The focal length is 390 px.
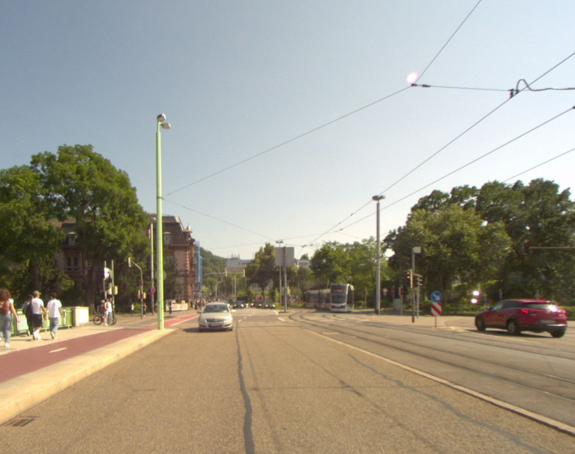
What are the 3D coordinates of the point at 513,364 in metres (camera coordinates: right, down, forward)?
(5.02, 3.22, 9.78)

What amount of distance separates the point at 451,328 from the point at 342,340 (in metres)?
10.1

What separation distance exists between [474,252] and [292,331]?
35319mm

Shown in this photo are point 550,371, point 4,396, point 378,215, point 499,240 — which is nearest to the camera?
point 4,396

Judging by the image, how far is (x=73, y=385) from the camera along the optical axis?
637 centimetres

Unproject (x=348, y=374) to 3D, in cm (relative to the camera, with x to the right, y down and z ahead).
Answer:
(124, 309, 823)

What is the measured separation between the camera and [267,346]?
1293 cm

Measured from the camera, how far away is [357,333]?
17626 mm

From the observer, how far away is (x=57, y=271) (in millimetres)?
55029

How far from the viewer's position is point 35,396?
17.3 feet

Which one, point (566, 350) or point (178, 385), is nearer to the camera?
point (178, 385)

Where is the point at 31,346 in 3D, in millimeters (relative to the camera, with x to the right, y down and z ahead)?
(-8380, 3753, 11058)

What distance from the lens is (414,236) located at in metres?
51.2

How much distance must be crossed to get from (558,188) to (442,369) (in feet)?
253

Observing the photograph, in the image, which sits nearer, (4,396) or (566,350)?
(4,396)

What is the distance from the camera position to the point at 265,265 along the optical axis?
78.7 m

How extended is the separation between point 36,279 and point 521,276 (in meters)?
64.8

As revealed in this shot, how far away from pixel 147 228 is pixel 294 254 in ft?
79.4

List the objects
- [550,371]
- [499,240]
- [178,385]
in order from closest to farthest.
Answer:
[178,385] → [550,371] → [499,240]

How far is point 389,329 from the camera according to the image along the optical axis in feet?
65.3

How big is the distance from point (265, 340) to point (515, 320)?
10.5 m

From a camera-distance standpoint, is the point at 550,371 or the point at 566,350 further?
the point at 566,350

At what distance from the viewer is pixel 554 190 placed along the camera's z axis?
7435 cm
